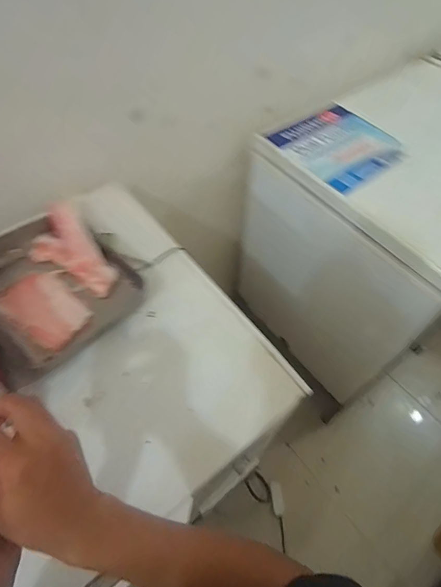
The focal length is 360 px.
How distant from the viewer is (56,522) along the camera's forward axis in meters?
0.30

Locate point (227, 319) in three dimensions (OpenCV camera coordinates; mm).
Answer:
(13, 49, 686)

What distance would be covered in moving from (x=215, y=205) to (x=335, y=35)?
0.60m

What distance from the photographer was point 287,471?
145.8 cm

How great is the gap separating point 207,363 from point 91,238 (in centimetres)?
35.0

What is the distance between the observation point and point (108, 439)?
556mm

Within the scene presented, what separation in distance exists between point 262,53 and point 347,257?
0.78m

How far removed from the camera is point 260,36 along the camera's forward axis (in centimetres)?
93.9

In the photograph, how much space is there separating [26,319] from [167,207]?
683mm

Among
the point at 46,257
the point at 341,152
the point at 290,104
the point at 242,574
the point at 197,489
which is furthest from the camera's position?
the point at 290,104

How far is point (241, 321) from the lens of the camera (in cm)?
68.8

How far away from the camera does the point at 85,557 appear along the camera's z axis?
312 millimetres

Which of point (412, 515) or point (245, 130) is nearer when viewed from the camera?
point (245, 130)

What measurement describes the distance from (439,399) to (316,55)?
1.45 m

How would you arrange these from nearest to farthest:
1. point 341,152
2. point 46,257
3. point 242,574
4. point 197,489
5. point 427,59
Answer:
point 242,574 < point 197,489 < point 46,257 < point 341,152 < point 427,59

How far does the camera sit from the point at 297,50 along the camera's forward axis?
39.62 inches

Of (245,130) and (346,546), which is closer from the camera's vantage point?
(245,130)

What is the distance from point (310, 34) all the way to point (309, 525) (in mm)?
1637

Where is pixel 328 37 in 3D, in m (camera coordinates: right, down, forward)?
(0.303, -0.718, 1.009)

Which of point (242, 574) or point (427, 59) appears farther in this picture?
point (427, 59)

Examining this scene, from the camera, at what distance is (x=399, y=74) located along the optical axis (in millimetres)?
1234

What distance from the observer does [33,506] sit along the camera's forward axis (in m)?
0.29

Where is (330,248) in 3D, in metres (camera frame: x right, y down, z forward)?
(0.442, -0.179, 1.440)
